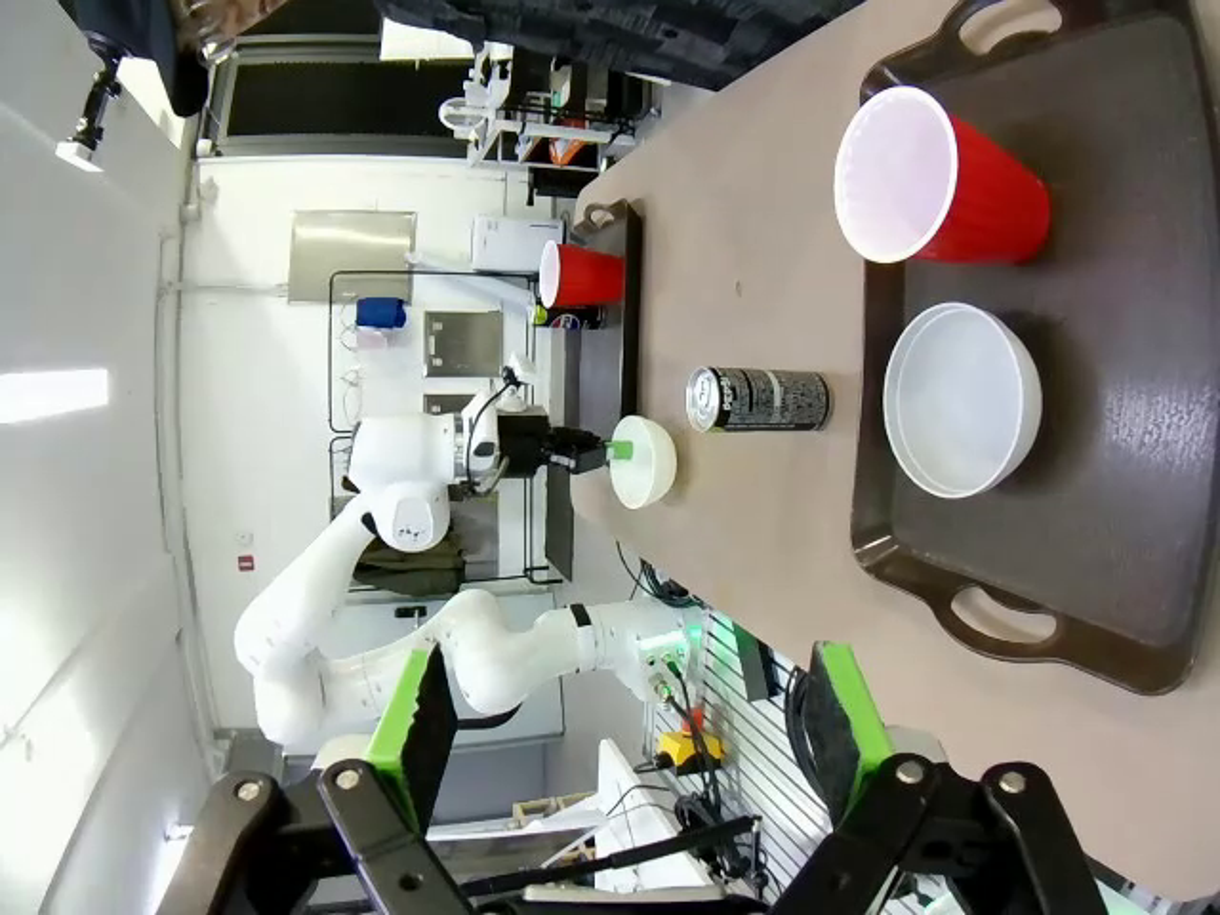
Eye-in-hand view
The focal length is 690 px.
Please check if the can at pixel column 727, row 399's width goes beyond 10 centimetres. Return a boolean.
False
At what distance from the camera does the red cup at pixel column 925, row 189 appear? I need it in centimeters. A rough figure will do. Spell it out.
Thirty-five centimetres.
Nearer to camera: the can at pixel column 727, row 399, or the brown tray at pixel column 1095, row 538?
The brown tray.
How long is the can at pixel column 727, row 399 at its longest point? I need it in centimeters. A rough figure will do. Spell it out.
Twelve centimetres.
